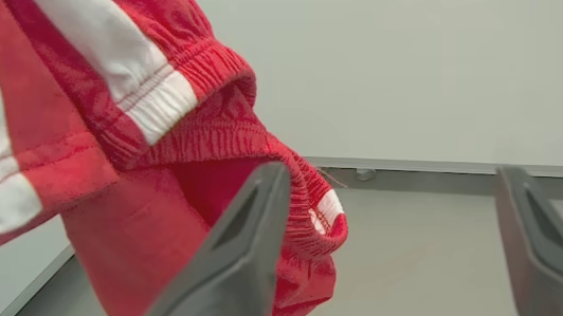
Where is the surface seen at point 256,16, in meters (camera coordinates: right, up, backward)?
(-0.034, 0.204, -0.759)

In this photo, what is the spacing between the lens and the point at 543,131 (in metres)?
0.676

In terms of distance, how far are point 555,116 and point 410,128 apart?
0.206 m

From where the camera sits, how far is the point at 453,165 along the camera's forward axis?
0.767m

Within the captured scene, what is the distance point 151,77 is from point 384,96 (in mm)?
629

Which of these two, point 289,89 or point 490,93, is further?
point 289,89

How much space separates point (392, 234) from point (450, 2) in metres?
0.354

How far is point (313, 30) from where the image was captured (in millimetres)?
733

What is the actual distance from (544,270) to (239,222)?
2.08 inches

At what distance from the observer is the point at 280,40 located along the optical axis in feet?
2.513

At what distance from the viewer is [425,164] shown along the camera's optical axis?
78.5cm

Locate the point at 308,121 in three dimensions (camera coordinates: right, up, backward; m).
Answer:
(0.044, 0.058, -0.830)

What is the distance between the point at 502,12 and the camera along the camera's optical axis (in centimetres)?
60.9

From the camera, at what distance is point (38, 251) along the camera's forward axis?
2.560 feet

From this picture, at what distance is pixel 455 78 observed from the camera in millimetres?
686

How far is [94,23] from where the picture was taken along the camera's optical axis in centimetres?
14.5

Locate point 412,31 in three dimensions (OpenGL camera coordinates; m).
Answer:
(0.174, 0.169, -0.672)

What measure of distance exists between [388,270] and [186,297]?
26.94 inches

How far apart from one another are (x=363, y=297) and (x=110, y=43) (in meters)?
0.617
